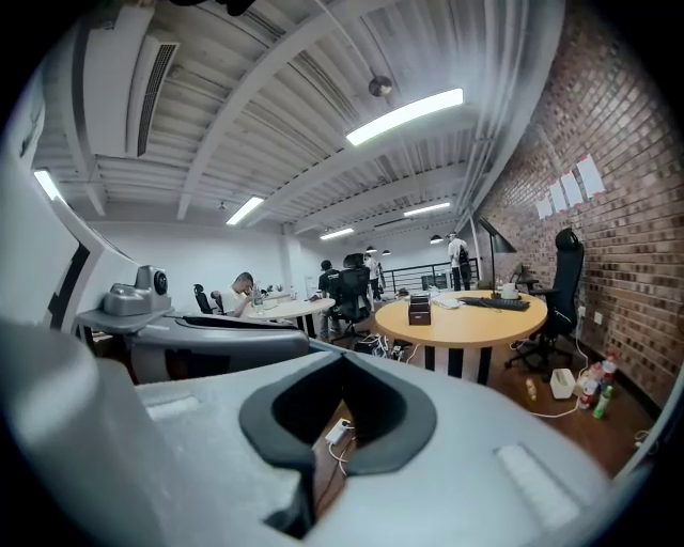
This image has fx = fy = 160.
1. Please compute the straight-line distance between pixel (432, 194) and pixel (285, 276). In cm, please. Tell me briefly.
About 520 centimeters apart.
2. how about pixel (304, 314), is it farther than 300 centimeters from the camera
no
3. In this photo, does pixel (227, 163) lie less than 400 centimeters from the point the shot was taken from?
yes
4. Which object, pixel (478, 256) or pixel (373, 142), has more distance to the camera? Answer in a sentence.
Pixel (478, 256) is further away.
